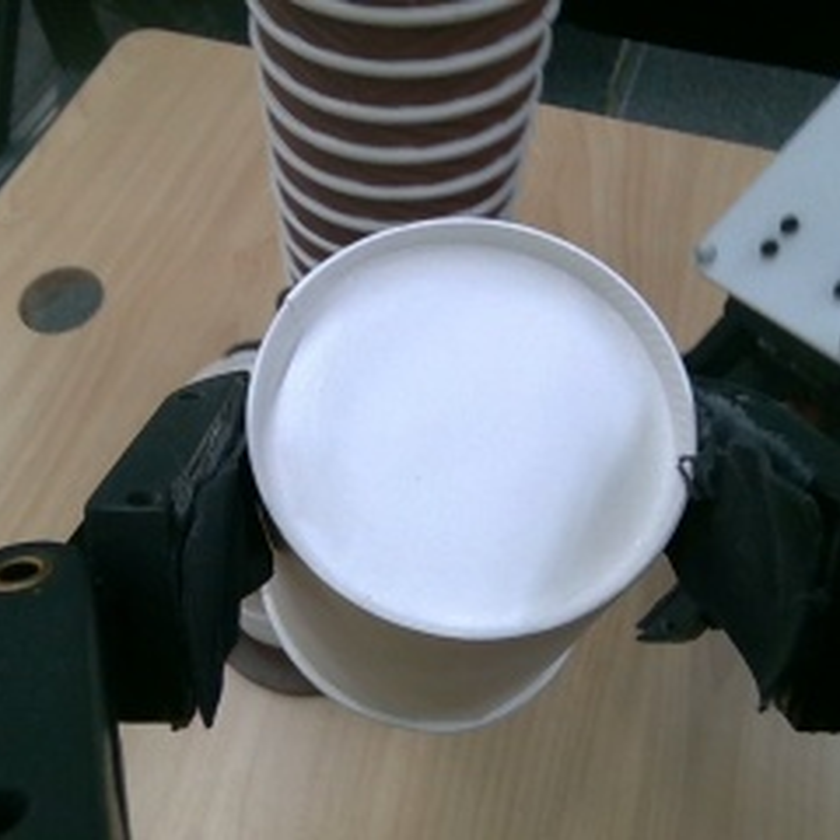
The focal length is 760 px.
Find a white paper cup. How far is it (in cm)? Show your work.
Position in the image: (470, 411)
Opposite edges: (257, 476), (680, 476)
Size in pixels = 680 - 257 = 423 px
Physical size ~ 4.9 cm
Distance from the camera = focal length * physical size / size in pixels = 760 * 4.9 / 423 = 8.8 cm
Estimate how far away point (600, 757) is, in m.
0.317
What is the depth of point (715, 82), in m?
1.541
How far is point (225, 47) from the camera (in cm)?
56.1
